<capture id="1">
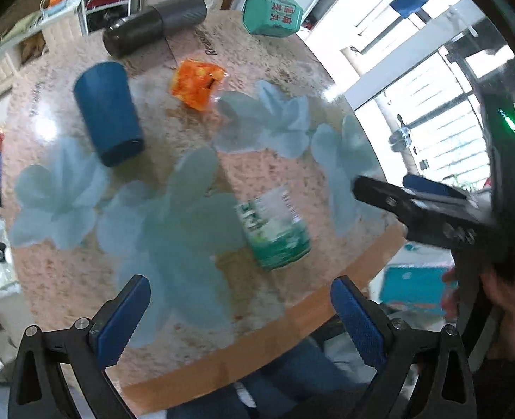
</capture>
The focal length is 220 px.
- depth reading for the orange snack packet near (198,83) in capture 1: 0.210 m
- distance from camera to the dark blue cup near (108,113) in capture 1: 0.165 m
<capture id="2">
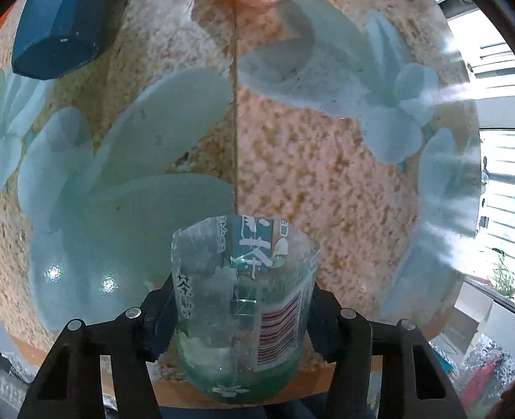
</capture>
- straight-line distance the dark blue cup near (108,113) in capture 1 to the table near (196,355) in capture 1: 0.284 m
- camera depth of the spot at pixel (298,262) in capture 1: 0.276 m
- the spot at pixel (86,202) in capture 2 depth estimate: 0.100 m
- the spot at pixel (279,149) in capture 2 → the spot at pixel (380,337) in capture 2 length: 0.103 m
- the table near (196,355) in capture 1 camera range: 0.204 m
